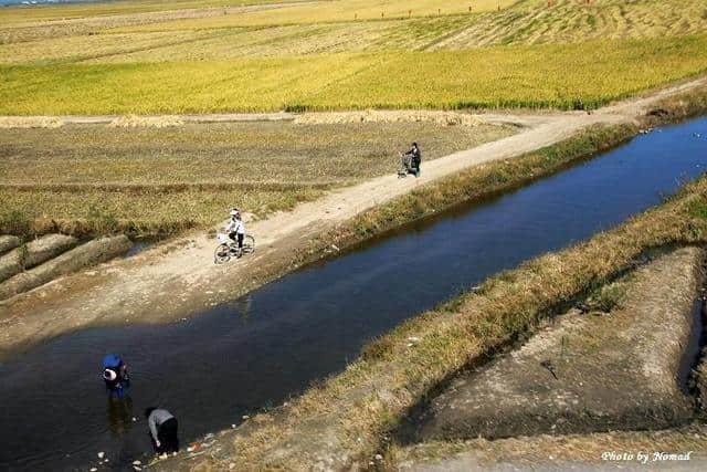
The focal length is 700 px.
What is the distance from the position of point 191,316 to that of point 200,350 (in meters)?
2.23

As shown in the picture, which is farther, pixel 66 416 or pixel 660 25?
pixel 660 25

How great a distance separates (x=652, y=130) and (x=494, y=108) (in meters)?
10.4

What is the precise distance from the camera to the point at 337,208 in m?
29.8

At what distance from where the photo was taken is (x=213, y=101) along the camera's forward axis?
57.6 metres

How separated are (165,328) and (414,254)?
32.4ft

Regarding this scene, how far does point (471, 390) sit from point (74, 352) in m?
11.3

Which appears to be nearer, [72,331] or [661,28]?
[72,331]

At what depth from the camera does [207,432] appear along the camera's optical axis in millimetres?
15961

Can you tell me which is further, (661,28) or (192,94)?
(661,28)

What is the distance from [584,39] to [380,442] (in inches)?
2840

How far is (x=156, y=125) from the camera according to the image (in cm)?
5069

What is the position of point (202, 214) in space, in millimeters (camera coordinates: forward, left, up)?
(30328, 6571, 915)

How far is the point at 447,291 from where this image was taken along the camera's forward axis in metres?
22.8

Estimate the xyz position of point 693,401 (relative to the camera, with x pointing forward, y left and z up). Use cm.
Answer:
(1570, -766, -374)

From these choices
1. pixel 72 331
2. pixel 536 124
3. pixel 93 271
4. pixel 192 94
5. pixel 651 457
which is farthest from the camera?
pixel 192 94

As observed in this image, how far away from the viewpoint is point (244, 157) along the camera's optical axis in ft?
131

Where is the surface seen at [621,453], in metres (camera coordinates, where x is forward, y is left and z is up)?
(13.98, -5.38, -4.37)

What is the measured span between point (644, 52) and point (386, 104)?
29.6m

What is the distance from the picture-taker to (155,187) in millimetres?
34875

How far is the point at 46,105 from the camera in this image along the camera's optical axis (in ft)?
200

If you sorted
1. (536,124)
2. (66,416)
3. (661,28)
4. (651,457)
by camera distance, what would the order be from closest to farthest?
(651,457) < (66,416) < (536,124) < (661,28)

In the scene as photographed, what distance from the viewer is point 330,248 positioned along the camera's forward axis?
26.8m
